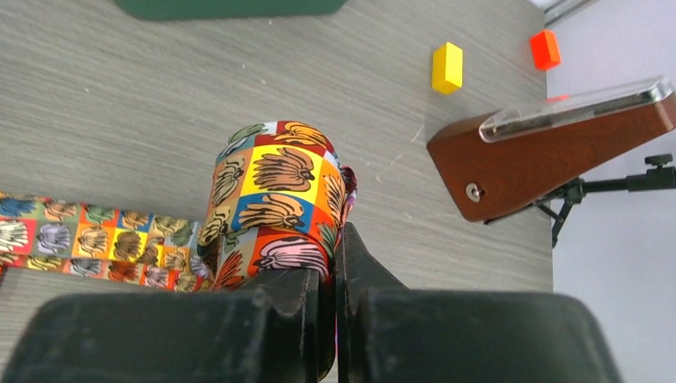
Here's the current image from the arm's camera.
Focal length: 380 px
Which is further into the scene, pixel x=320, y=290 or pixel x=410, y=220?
pixel x=410, y=220
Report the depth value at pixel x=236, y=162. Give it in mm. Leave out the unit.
121
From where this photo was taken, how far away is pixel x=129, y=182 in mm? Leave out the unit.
273
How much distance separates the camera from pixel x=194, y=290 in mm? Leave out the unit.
270
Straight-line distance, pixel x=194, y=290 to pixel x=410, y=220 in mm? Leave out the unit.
218
